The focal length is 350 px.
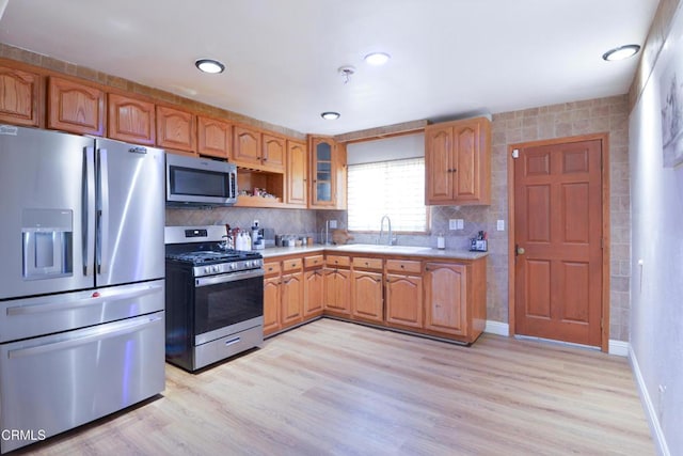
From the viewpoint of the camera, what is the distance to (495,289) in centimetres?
377

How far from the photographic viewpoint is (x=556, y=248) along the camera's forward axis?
3461 mm

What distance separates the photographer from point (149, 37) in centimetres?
220

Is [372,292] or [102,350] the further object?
[372,292]

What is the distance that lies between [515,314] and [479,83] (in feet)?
7.64

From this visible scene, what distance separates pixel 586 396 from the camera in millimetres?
2436

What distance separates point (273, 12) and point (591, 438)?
116 inches

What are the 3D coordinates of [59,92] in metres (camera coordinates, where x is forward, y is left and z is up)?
(2.44, 1.95, 0.94)

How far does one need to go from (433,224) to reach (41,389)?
364cm

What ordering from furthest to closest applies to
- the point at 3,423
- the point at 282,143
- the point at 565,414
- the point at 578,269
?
the point at 282,143
the point at 578,269
the point at 565,414
the point at 3,423

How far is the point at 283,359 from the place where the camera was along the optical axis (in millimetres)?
3092

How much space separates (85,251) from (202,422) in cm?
124

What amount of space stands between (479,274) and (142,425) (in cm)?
309

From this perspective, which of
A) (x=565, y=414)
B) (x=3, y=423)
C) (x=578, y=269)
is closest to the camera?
(x=3, y=423)

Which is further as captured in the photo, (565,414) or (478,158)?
(478,158)

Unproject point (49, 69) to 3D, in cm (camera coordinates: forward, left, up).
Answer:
(246, 204, 110)

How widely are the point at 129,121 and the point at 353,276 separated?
263 centimetres

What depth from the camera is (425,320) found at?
3.62m

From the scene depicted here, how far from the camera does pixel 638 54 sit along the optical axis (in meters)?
2.40

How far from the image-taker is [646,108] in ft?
7.60

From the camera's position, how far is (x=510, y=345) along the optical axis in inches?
135

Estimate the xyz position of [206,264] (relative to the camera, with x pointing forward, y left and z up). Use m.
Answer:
(2.86, 1.10, -0.29)
